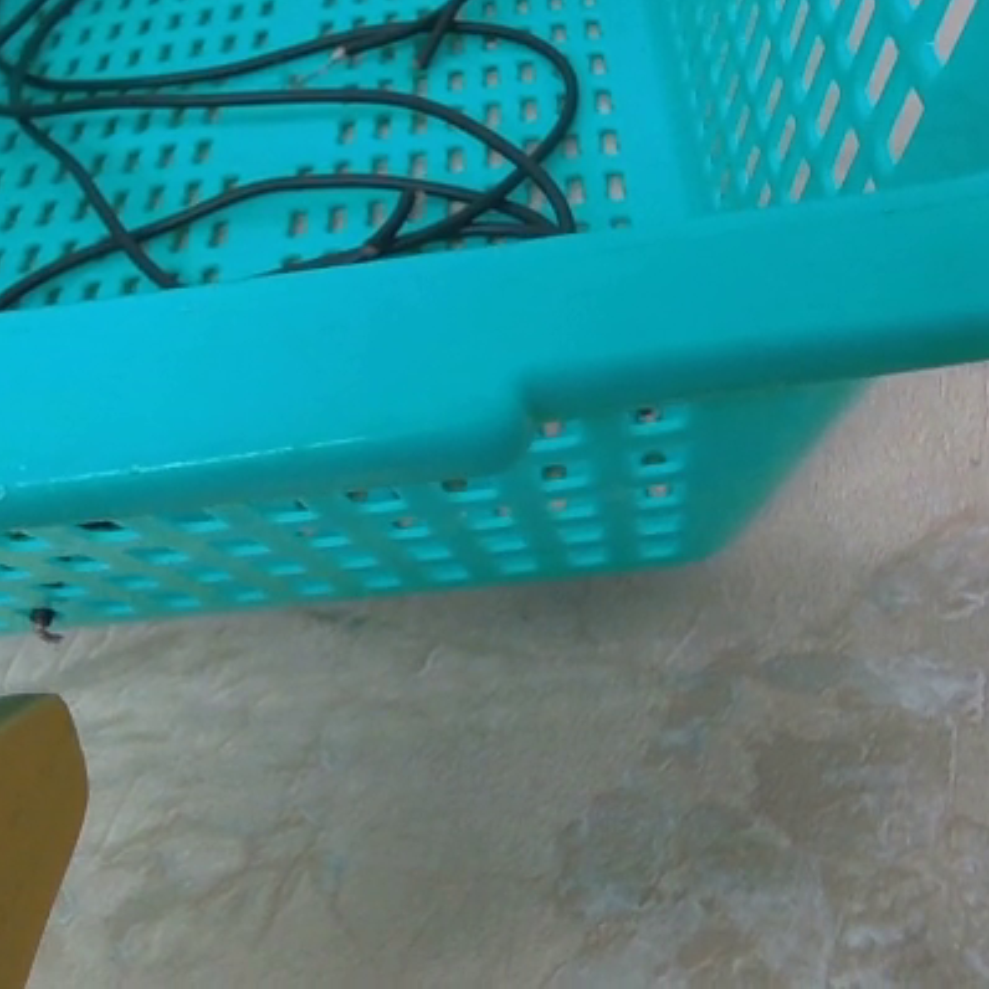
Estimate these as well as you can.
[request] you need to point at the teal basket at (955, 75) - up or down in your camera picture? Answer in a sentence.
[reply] Shift up, then it points at the teal basket at (955, 75).
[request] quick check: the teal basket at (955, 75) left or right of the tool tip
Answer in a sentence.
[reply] For the teal basket at (955, 75), it's right.
